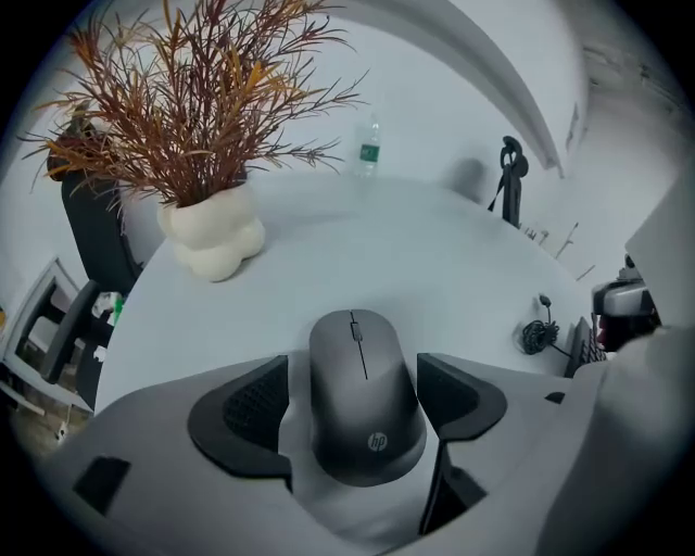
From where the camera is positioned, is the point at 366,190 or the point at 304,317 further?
the point at 366,190

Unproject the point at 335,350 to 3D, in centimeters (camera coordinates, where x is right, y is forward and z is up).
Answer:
(-1.1, 10.0, -4.6)

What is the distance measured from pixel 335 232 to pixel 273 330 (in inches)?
6.26

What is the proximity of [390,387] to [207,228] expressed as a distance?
0.177 meters

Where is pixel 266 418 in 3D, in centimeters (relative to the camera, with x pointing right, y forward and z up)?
(-4.2, 6.1, -6.9)

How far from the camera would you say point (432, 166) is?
65.6 centimetres

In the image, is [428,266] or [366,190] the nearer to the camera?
[428,266]

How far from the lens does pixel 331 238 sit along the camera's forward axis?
0.717 ft

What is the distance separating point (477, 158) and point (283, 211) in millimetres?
1096

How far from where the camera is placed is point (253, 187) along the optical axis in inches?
14.57

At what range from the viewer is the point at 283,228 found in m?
0.226

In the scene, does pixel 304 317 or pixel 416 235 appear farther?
pixel 416 235

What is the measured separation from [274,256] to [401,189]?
47.6cm

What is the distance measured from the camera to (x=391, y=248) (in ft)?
0.718

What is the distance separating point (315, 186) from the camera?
397 millimetres

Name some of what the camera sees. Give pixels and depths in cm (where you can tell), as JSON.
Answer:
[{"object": "potted plant", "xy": [207, 141]}, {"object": "grey mouse", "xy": [364, 396], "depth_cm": 7.5}]

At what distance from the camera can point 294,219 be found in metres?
0.249

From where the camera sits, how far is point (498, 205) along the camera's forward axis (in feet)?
2.485
